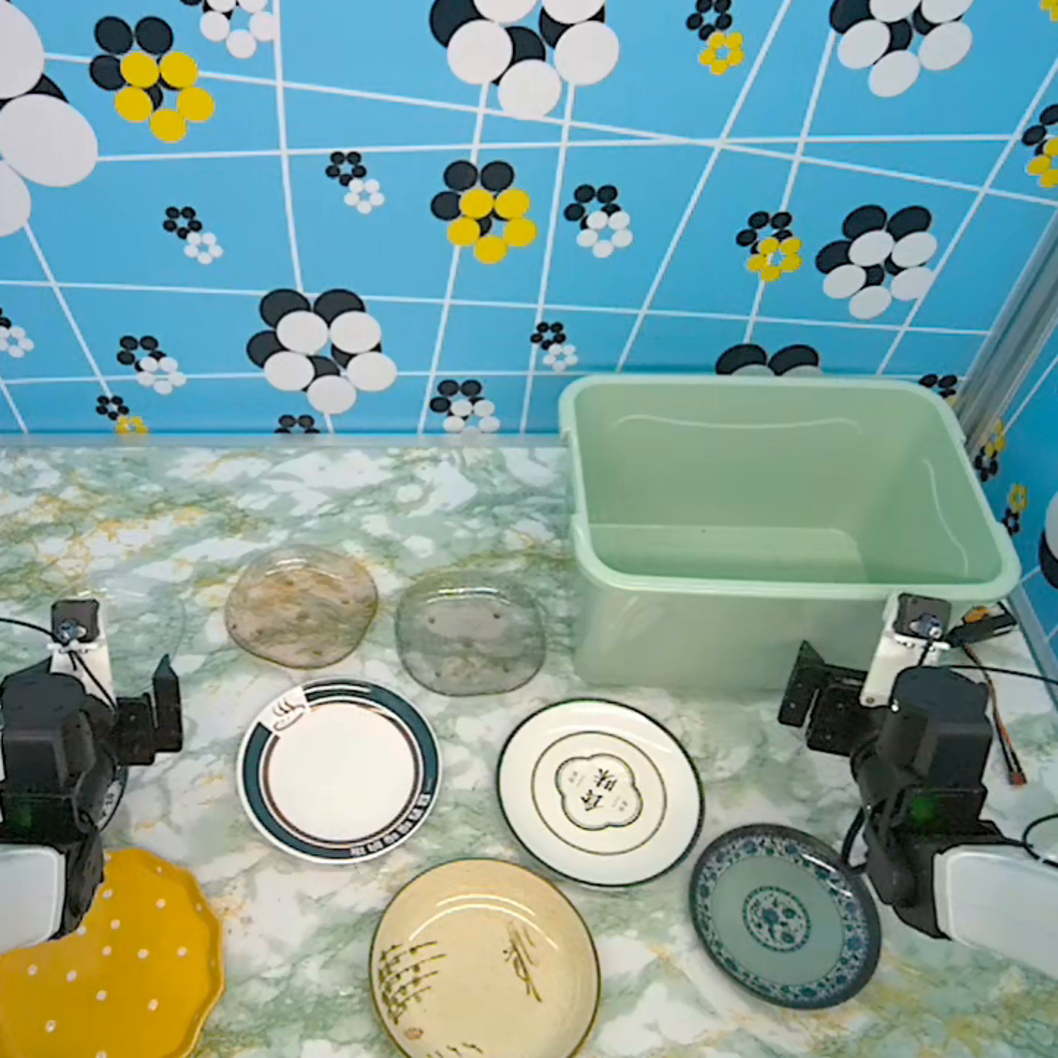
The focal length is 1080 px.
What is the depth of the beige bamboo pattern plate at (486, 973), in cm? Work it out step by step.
True span ≈ 17.9 cm
Edges: (370, 973), (601, 973)
Span in the image = 601 - 370 = 231 px
Depth = focal length * true span / span in the image = 1080 * 17.9 / 231 = 83.7 cm
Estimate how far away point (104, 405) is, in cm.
123.9
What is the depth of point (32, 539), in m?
1.143
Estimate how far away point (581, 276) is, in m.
1.111
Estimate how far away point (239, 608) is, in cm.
107.2
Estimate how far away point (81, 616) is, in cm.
80.6
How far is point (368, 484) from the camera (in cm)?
119.4
